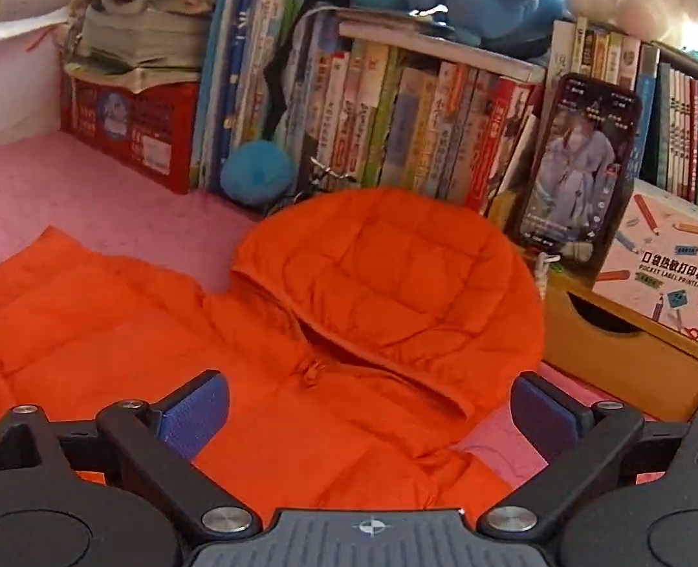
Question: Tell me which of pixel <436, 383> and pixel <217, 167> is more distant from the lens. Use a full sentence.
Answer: For pixel <436, 383> versus pixel <217, 167>, the deeper object is pixel <217, 167>.

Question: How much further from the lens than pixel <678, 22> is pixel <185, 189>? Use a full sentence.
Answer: In this image, pixel <185, 189> is behind pixel <678, 22> by roughly 11.0in.

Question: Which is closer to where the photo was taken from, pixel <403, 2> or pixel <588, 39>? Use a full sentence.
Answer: In the comparison between pixel <403, 2> and pixel <588, 39>, the closer to the camera is pixel <588, 39>.

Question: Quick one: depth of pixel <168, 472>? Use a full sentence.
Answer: The range from the camera to pixel <168, 472> is 2.7in.

